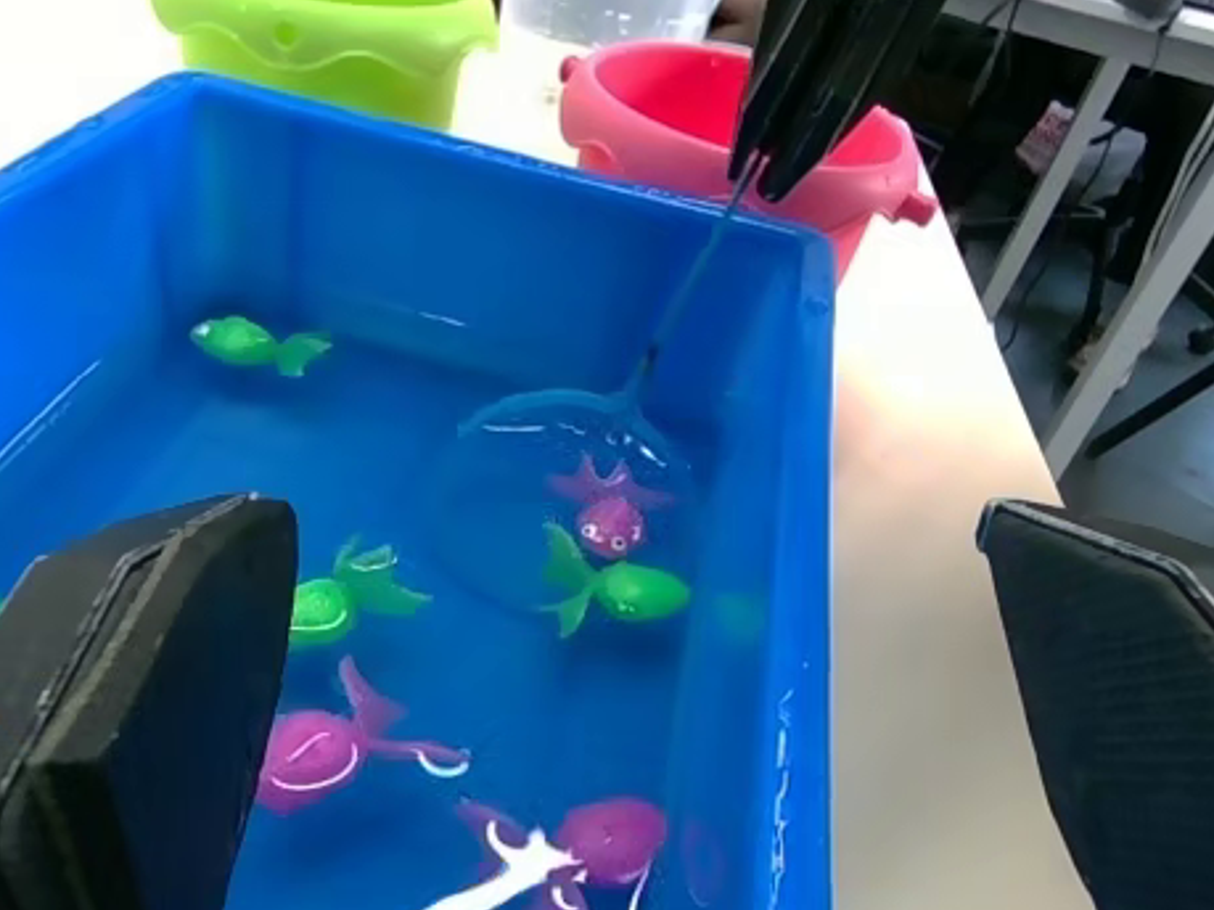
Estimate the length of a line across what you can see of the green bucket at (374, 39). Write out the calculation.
Actual size ≈ 10.0 cm
Opposite edges: (181, 39), (493, 39)
Apparent size = 493 − 181 = 312 px
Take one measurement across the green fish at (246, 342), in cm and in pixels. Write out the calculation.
Actual size ≈ 3.7 cm
Opposite edges: (191, 329), (315, 358)
Apparent size = √((315 − 191)² + (358 − 329)²) = 127 px
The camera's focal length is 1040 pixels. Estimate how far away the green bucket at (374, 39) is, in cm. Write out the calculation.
Depth = focal length × actual size ÷ apparent size = 1040 × 10.0 ÷ 312 = 33.3 cm
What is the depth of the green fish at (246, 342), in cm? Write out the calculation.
Depth = focal length × actual size ÷ apparent size = 1040 × 3.7 ÷ 127 = 30.3 cm
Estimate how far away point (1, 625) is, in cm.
6.5
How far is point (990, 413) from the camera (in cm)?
41.5
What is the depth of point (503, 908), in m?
0.187
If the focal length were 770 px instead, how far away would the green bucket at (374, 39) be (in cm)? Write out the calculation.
Depth = focal length × actual size ÷ apparent size = 770 × 10.0 ÷ 312 = 24.7 cm
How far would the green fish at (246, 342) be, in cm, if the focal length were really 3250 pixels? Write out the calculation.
Depth = focal length × actual size ÷ apparent size = 3250 × 3.7 ÷ 127 = 94.7 cm
